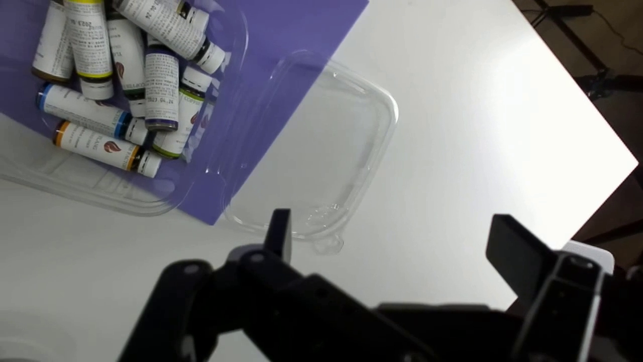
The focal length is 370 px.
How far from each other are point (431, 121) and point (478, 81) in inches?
2.56

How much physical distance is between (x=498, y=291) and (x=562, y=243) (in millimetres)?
108

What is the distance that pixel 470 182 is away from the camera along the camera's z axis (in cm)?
42.9

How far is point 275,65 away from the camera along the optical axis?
1.090ft

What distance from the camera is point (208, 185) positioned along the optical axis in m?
0.354

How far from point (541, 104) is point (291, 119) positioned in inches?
11.21

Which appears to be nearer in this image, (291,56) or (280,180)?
(291,56)

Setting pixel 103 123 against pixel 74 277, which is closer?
pixel 103 123

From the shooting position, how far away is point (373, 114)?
1.219ft

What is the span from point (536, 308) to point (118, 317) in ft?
1.327

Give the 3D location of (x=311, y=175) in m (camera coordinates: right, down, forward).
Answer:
(-0.012, -0.008, 0.377)

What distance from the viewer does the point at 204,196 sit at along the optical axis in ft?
1.169

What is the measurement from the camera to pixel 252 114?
13.44 inches

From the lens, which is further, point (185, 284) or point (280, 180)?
point (280, 180)

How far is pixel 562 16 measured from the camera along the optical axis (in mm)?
1342

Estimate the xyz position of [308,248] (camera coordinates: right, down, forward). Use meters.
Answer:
(-0.016, 0.071, 0.405)

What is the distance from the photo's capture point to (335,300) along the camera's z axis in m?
0.089

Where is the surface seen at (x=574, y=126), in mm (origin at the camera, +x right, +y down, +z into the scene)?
(297, -66, 437)

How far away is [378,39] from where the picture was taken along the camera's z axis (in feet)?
1.140

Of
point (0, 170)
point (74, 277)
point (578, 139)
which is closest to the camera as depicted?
point (0, 170)

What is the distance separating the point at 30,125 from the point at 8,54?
0.055m

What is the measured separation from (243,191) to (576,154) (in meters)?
0.401

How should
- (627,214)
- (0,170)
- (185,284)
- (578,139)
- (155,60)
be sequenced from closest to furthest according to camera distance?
1. (185,284)
2. (155,60)
3. (0,170)
4. (578,139)
5. (627,214)
